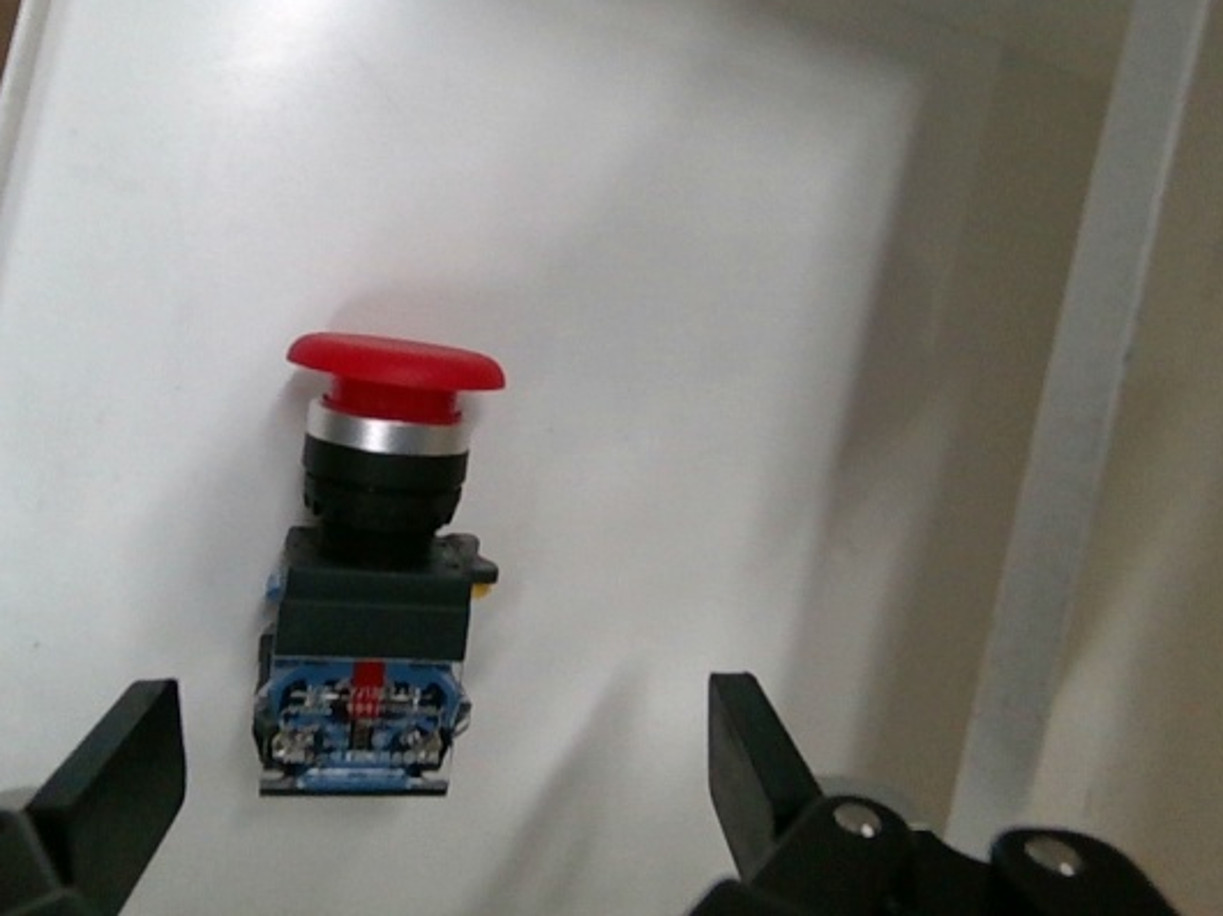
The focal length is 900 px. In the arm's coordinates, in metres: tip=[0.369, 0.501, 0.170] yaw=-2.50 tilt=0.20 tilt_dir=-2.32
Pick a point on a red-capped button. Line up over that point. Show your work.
Red-capped button: pixel (365, 571)
Spot straight below the gripper: (444, 690)
Offset right in the image ~ -0.015 m
Offset up in the image ~ 0.027 m
Image right, in the arm's axes = (cos(yaw), sin(yaw)) = (cos(-2.50), sin(-2.50)) = (-0.801, -0.598)
Image up, in the arm's axes = (-sin(yaw), cos(yaw)) = (0.598, -0.801)
Move = offset right * image right + offset up * image up = -0.015 * (-0.801, -0.598) + 0.027 * (0.598, -0.801) = (0.028, -0.013) m
Target = tip + move = (0.369, 0.501) + (0.028, -0.013) = (0.397, 0.488) m
Length of the move = sqrt(0.028**2 + (-0.013)**2) = 0.031 m
Lined up before the move (within 0.02 m)? 0.031 >= 0.02, so no
